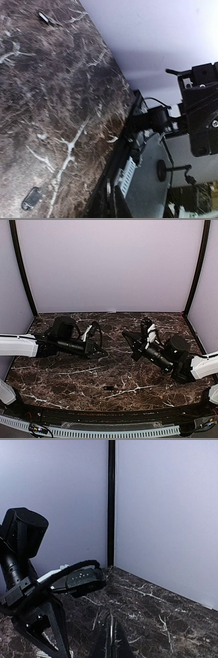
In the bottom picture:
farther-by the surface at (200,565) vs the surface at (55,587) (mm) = 338
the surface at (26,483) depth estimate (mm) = 575
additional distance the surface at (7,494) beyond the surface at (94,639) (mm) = 147
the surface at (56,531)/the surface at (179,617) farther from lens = surface at (56,531)
